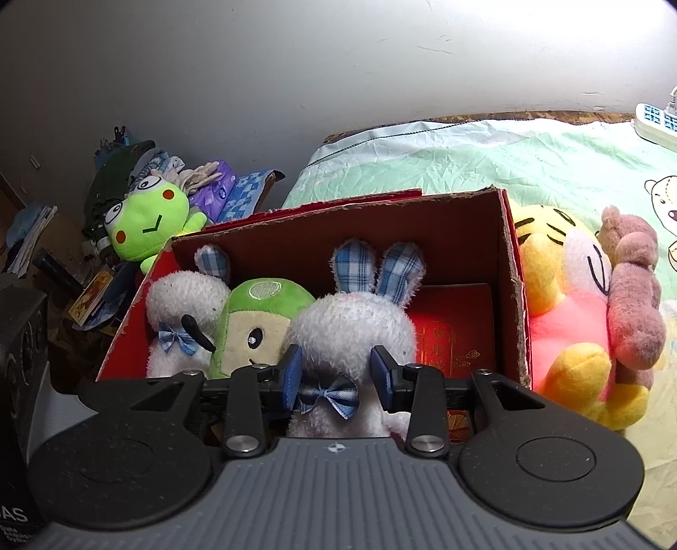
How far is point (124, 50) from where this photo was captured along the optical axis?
19.70 inches

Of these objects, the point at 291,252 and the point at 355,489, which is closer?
the point at 355,489

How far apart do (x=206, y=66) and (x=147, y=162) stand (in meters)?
0.255

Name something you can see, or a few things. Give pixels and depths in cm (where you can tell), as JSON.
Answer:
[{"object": "brown plush", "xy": [635, 305]}, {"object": "red box", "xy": [514, 271], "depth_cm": 12.9}, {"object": "bed", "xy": [444, 161], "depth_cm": 41.3}, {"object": "yellow-and-pink plush", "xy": [563, 313], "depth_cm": 15.1}]

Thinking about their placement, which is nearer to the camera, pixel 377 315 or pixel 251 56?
pixel 377 315

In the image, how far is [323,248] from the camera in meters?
0.241

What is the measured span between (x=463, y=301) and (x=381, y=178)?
0.274m

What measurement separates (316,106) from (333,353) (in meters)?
0.563

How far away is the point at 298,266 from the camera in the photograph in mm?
264

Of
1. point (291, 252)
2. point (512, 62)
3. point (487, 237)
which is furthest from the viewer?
point (512, 62)

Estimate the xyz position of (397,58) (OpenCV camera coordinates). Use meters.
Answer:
(0.104, -0.379, 0.451)

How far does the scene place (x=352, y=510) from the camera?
0.040 meters

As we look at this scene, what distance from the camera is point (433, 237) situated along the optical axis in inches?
8.11

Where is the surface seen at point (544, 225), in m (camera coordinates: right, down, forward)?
(0.136, -0.032, 0.174)

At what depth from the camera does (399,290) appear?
213 millimetres

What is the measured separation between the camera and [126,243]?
39.2 centimetres

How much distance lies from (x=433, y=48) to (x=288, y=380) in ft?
1.820

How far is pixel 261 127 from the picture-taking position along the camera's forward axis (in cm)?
64.6
